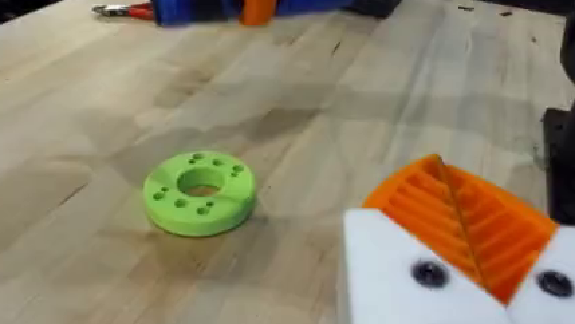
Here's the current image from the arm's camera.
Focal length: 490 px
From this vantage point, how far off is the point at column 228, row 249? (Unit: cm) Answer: Estimated at 37.3 centimeters.
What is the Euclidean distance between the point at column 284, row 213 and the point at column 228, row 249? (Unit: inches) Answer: The distance is about 2.3 inches.
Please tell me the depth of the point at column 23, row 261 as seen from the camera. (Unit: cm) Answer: That's 35.7 centimeters.
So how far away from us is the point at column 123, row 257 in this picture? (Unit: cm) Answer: I'd estimate 36.3 centimeters.
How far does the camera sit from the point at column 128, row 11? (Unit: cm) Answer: The depth is 72.2 centimeters.
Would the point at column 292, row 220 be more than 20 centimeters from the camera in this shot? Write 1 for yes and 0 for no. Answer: 1
